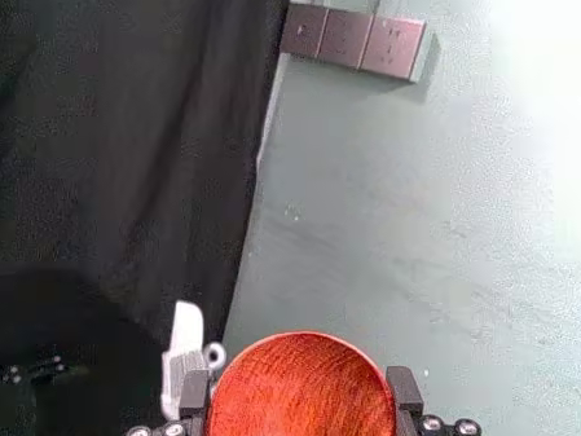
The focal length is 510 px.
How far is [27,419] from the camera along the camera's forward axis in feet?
1.391

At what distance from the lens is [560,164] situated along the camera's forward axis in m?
0.693

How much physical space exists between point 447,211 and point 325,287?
266 millimetres

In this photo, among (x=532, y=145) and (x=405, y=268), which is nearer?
(x=532, y=145)

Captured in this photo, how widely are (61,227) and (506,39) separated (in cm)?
75.9

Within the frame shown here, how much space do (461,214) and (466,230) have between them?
1.03 inches

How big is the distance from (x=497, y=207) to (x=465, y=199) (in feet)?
0.154

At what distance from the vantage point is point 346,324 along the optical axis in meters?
0.918

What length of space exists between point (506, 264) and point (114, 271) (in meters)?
0.677

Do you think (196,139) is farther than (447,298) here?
Yes

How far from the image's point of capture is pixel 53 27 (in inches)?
28.07

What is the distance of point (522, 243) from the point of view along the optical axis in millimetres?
732

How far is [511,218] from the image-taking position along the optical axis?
737mm

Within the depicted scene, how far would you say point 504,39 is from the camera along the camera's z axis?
717 millimetres

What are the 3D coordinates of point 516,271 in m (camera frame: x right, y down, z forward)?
(0.320, 0.075, 0.739)

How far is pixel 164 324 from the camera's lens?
1052 millimetres

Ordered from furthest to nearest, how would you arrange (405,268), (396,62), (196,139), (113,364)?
(196,139) > (405,268) > (396,62) > (113,364)

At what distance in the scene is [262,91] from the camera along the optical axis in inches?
36.86

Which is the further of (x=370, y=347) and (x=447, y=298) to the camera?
(x=370, y=347)

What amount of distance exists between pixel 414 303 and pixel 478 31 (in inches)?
16.68

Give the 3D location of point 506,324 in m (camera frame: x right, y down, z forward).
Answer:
(0.311, 0.153, 0.755)

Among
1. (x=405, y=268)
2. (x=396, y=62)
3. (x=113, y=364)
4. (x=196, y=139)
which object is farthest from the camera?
(x=196, y=139)

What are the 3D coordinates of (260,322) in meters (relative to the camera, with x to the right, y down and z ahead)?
(-0.061, 0.212, 1.039)
